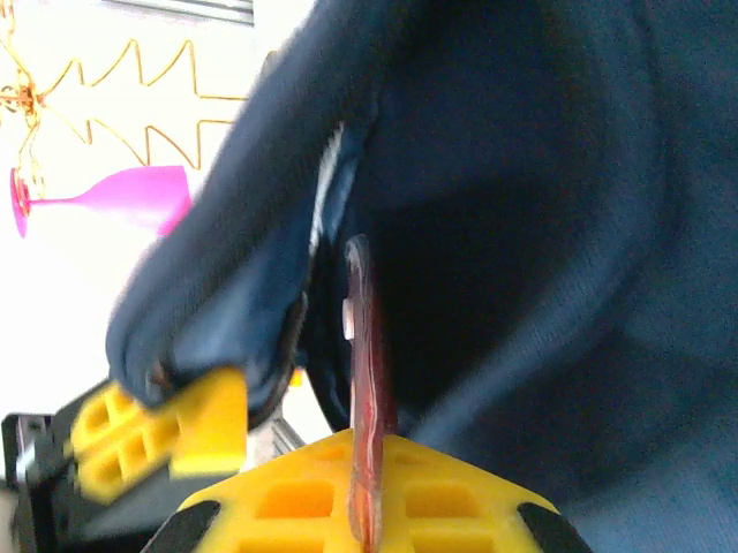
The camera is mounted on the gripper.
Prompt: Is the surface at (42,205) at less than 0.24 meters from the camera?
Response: No

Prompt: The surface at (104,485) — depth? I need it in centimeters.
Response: 16.1 centimeters

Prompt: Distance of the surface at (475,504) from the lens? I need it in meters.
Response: 0.066 meters

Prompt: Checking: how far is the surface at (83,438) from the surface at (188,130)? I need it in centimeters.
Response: 48.9 centimeters

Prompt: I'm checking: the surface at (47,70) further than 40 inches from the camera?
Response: No

